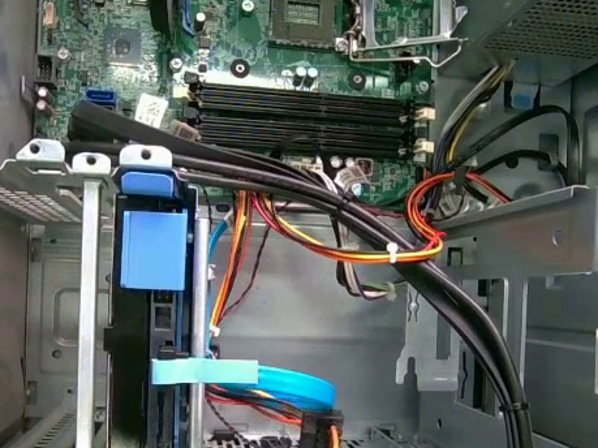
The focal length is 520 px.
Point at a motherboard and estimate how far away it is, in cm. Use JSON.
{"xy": [241, 65], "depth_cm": 31.6}
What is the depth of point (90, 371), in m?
0.175
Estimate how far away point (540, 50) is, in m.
0.303
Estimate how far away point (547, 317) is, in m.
0.221
